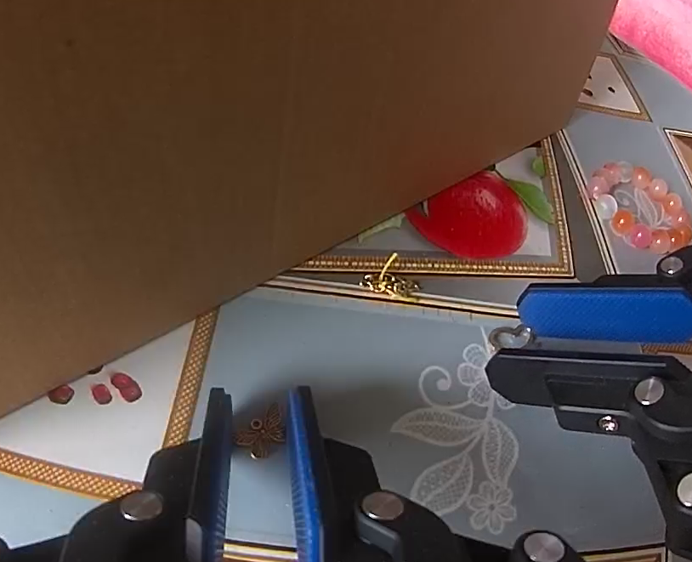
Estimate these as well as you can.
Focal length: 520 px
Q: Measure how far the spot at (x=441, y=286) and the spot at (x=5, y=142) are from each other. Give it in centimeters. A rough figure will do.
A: About 13 cm
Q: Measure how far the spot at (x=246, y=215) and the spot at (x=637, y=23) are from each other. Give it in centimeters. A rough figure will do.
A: About 42 cm
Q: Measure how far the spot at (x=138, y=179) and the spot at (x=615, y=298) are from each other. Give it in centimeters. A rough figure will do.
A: About 12 cm
